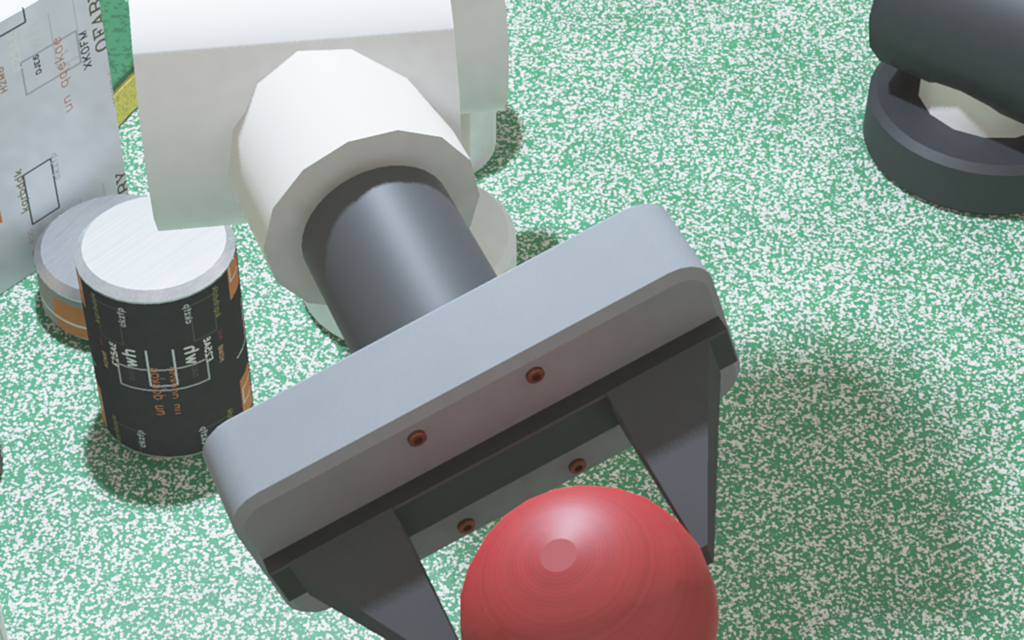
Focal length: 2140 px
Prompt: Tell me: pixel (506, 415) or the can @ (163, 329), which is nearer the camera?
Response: Pixel (506, 415), I think.

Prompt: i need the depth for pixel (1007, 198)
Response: It's roughly 45.5 inches from the lens.

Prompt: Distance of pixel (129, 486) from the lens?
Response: About 40.2 inches from the camera.

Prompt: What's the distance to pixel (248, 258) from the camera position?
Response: It's about 44.9 inches away.

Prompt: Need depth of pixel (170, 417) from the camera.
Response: 39.7 inches or so.

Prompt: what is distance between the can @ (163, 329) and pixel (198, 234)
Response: The distance is about 1.9 inches.

